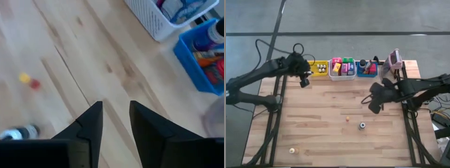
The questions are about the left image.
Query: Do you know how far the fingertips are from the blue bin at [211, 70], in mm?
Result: 300 millimetres
